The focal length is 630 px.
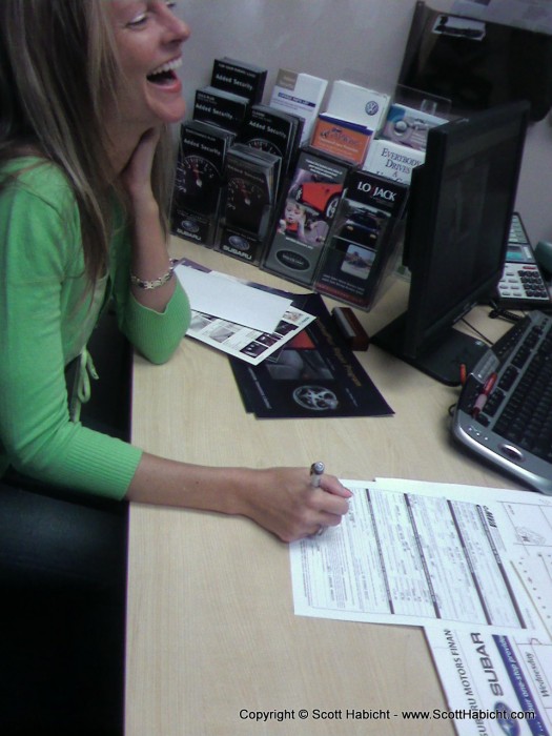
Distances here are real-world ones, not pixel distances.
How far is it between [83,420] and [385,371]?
0.58m

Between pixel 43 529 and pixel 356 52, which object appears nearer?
pixel 43 529

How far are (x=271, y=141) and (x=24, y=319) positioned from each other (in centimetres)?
78

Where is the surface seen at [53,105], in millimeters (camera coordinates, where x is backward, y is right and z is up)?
(-768, -274, 322)

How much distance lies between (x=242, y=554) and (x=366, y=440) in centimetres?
31

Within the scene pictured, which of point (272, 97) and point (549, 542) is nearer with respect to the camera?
point (549, 542)

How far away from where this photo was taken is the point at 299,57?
1489 mm

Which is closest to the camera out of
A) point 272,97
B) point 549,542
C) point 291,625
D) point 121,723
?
point 291,625

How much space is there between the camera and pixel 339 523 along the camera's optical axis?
82 centimetres

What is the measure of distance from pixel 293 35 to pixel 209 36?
0.65 feet

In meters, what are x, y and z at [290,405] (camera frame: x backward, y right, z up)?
(-1.03, 0.02, -0.06)

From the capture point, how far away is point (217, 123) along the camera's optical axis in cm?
139

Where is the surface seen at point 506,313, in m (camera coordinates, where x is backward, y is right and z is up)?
(-1.43, 0.53, 0.12)

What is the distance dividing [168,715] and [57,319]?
0.49m

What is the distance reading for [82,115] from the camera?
80 centimetres

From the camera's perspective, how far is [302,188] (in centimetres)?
132

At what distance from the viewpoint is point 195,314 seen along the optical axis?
1.21 m

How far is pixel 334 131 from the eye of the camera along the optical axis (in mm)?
1355

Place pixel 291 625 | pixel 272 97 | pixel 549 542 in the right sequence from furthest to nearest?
pixel 272 97, pixel 549 542, pixel 291 625

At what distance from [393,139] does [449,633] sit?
1038 mm

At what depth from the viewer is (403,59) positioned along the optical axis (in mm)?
1521

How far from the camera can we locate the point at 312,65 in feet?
4.93
